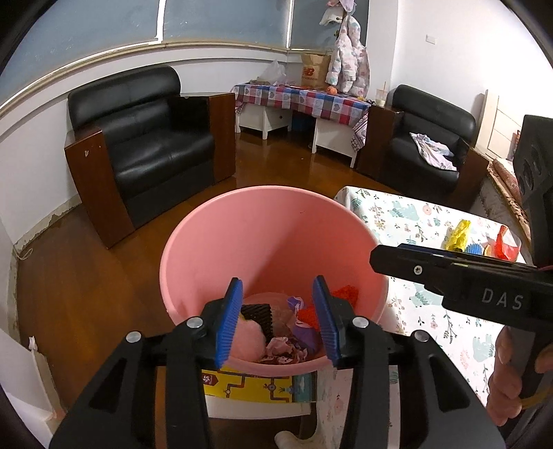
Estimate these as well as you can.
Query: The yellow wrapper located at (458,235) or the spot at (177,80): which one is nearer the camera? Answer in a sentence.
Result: That would be the yellow wrapper located at (458,235).
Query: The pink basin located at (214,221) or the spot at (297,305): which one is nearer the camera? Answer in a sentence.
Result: That would be the pink basin located at (214,221).
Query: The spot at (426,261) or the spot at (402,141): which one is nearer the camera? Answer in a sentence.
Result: That would be the spot at (426,261).
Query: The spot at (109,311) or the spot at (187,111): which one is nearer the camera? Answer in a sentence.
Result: That would be the spot at (109,311).
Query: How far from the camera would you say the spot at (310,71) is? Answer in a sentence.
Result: I'd say 151.0 cm.
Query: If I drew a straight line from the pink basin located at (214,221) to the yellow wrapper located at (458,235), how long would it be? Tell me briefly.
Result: Close to 38.3 cm.
